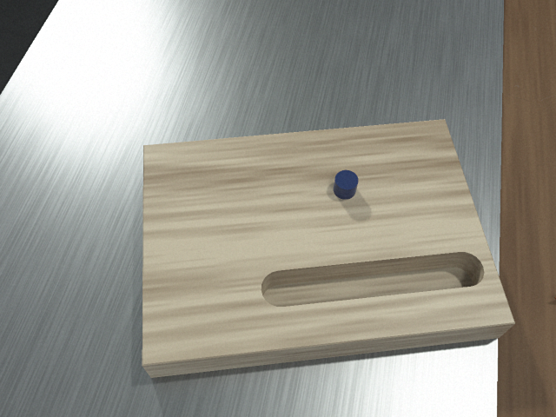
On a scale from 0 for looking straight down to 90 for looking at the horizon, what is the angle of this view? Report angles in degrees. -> 31 deg
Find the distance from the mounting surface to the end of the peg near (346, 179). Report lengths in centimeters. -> 1 cm
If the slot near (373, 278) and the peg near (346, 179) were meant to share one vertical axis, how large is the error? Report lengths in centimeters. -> 5 cm
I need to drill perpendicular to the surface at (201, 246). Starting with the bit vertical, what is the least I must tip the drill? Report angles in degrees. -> 0 deg
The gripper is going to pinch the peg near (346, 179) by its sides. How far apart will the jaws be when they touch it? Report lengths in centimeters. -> 1 cm
